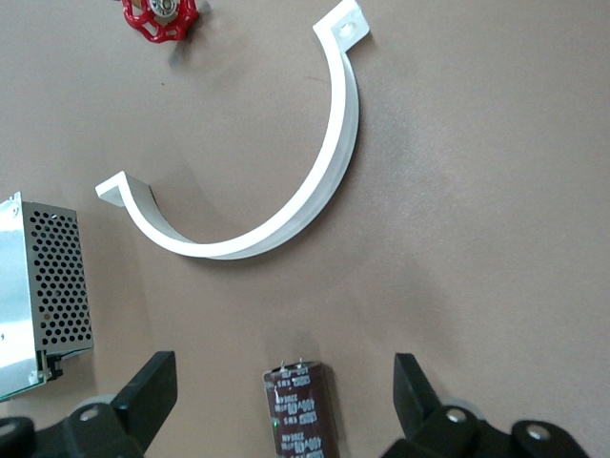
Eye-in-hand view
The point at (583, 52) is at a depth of 16.8 centimetres.
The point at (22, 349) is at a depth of 22.9 centimetres.
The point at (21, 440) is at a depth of 9.5 centimetres.
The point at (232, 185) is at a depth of 23.2 centimetres.
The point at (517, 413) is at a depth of 15.9 centimetres.
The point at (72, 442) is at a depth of 9.3 centimetres.
